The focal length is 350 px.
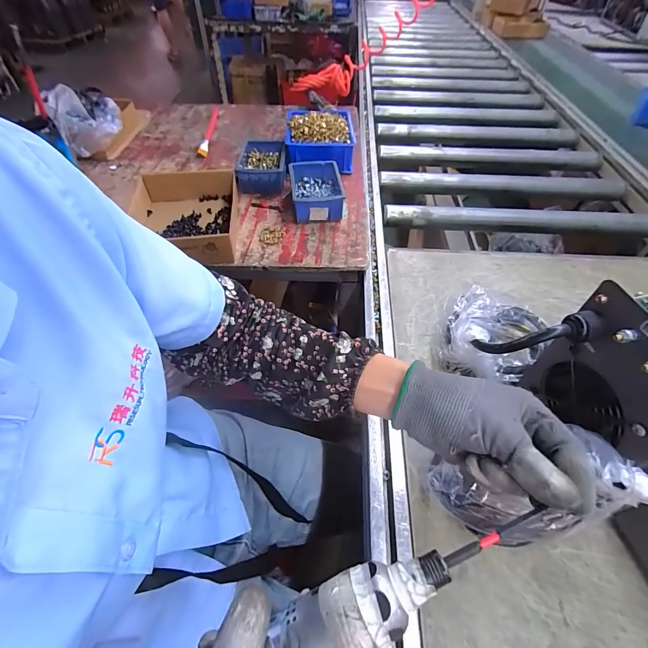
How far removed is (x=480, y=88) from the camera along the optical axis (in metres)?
1.375

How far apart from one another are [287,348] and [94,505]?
0.615 feet

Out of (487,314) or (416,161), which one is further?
(416,161)

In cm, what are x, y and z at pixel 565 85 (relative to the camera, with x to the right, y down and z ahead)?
(102.0, -100.9, 147.1)

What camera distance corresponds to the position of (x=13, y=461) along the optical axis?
158 mm

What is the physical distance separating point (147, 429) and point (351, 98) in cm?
117.1

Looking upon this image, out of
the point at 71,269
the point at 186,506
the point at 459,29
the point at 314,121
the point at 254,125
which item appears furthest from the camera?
the point at 459,29

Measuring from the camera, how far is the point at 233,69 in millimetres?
2186

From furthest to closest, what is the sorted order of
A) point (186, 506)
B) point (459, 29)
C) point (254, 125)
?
1. point (459, 29)
2. point (254, 125)
3. point (186, 506)

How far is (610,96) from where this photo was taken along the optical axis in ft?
4.350

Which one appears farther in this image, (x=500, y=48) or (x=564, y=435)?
(x=500, y=48)

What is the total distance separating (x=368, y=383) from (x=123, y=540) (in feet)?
0.675

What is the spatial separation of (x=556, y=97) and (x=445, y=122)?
17.95 inches

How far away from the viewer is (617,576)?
327mm

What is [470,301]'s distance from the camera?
1.523 feet

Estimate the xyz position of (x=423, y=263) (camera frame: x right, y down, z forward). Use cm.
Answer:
(17.7, -10.7, 61.7)

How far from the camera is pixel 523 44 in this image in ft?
5.559

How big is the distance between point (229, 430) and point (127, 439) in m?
0.285

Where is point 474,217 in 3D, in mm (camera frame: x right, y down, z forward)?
(325, -230, 751)

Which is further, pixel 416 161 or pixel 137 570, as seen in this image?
pixel 416 161

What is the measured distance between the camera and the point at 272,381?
359 millimetres

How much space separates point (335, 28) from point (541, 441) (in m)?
2.360

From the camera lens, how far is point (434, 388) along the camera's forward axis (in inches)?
10.20
